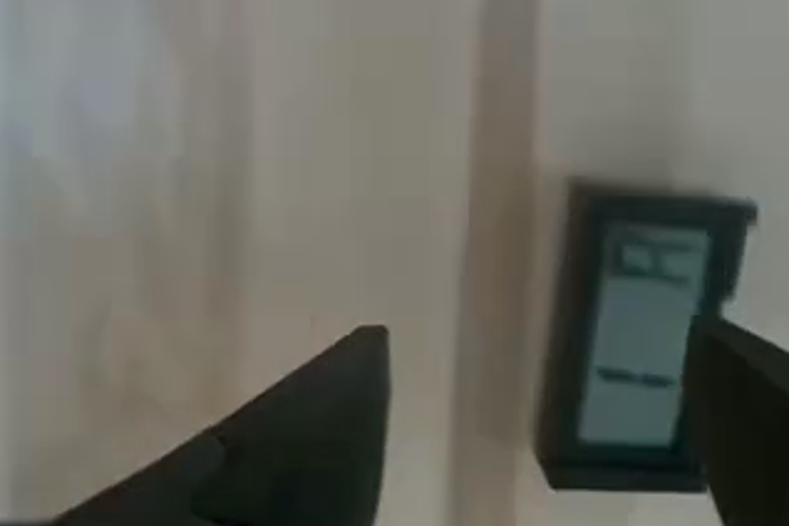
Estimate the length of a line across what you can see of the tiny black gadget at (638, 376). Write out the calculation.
Actual size: about 6.1 cm
Opposite edges: (623, 489), (664, 191)
Size in pixels = sqrt((664 - 623)^2 + (489 - 191)^2) = 301 px
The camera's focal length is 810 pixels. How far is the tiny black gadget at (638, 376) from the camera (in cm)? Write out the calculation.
Depth = focal length * actual size / size in pixels = 810 * 6.1 / 301 = 16.4 cm
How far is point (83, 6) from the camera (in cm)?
14.7
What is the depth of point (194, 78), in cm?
15.2
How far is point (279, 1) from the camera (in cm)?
15.2
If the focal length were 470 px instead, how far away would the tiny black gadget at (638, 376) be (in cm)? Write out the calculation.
Depth = focal length * actual size / size in pixels = 470 * 6.1 / 301 = 9.5 cm
